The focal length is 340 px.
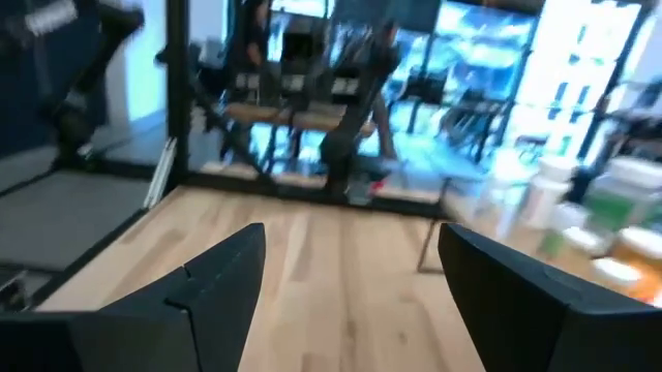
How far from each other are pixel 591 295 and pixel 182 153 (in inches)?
30.25

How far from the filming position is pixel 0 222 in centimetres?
210.4

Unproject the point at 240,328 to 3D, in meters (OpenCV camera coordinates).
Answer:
(-0.022, 0.036, 0.082)

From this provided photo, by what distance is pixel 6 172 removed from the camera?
2591 mm

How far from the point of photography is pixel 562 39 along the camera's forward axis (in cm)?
350.6

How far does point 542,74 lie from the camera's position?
3.541 meters

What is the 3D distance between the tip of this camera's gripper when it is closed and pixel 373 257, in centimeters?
50.0

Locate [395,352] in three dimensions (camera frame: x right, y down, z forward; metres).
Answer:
(0.079, 0.203, 0.395)

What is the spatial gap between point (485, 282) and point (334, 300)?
16.26 inches

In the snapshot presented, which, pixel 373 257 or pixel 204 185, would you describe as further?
pixel 204 185

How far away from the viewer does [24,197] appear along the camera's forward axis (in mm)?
2470

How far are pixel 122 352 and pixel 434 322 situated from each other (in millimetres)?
475

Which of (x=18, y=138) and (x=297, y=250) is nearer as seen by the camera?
(x=297, y=250)

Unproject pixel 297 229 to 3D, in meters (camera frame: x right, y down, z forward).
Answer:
(-0.063, 0.093, 0.660)

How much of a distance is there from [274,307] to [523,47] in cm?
406.0

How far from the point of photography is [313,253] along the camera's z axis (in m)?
0.583

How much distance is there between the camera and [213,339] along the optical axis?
0.219 ft

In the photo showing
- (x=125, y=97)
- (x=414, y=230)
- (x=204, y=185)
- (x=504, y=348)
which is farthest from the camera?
(x=125, y=97)

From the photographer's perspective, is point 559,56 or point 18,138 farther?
point 559,56

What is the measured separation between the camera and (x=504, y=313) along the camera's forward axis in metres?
0.077

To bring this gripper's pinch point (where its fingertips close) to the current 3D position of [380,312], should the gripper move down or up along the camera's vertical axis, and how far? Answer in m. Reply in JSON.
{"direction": "down", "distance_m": 0.161}

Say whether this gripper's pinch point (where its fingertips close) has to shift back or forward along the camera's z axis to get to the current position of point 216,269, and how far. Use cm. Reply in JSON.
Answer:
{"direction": "back", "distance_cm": 3.7}

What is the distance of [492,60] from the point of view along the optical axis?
3.489m

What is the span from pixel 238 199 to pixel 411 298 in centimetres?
44.3

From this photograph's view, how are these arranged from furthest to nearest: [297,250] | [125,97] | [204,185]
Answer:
[125,97]
[204,185]
[297,250]

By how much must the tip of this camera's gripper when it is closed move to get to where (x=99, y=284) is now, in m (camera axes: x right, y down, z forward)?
(-0.319, 0.119, 0.335)

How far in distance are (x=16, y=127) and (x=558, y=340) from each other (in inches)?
131.67
